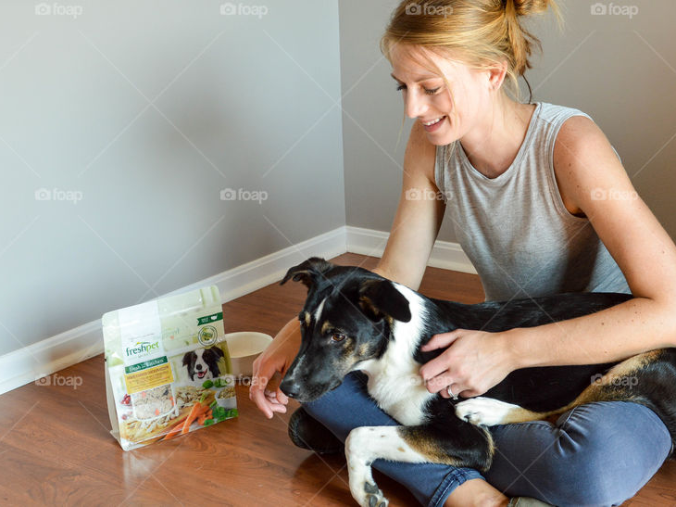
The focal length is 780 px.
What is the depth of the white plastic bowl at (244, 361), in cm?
232.6
